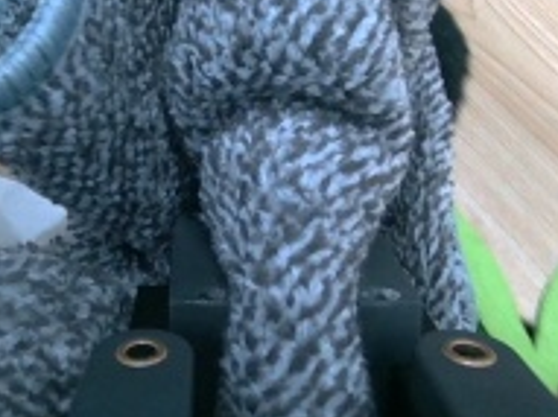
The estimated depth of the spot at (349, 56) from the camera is 0.08 m.
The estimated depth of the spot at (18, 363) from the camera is 0.09 m.
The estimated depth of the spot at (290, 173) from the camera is 0.08 m.
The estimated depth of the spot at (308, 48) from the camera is 0.08 m.
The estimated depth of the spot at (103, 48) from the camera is 0.08 m.
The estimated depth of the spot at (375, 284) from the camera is 0.08 m.
